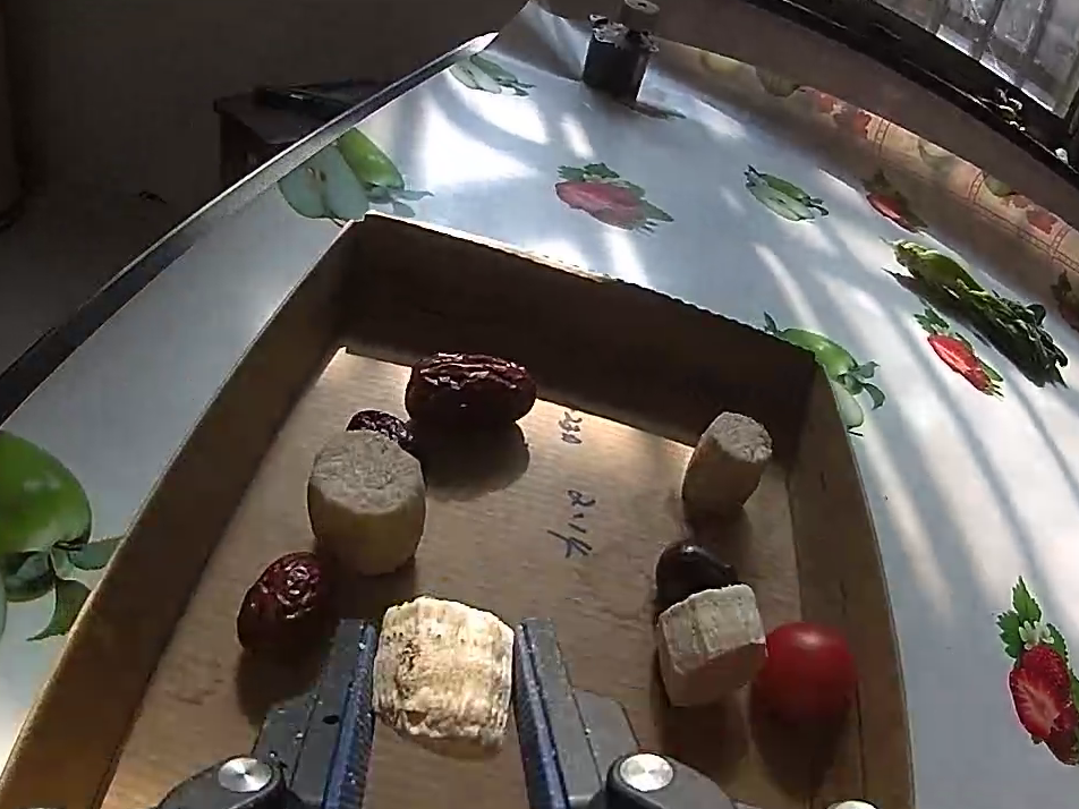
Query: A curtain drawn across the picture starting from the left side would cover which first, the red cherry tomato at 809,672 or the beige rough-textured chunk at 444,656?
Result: The beige rough-textured chunk.
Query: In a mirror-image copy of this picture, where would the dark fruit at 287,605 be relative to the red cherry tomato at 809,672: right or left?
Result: Right.
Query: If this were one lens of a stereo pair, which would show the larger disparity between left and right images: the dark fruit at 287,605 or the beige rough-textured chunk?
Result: The beige rough-textured chunk.
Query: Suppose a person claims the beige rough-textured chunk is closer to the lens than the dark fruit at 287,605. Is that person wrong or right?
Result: Right.
